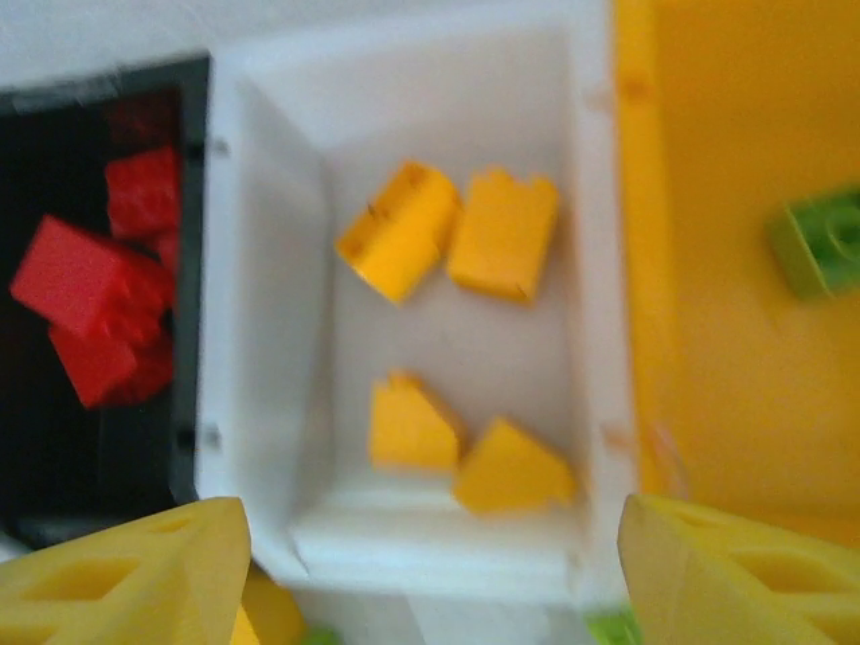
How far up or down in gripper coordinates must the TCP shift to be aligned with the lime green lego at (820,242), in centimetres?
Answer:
Up 2.0cm
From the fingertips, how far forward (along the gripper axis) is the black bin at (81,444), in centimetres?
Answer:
12.5cm
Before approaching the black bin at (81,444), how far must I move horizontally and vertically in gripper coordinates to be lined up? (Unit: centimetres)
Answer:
Left 16.1cm; down 8.5cm
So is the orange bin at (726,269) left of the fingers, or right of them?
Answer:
Right
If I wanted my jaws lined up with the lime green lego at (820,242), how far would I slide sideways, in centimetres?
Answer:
Right 12.9cm
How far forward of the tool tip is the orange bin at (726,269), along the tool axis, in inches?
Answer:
4.6in
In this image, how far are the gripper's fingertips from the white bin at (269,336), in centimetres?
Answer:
10.6cm
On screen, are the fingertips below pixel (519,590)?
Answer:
No
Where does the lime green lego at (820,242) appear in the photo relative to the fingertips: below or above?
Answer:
Above
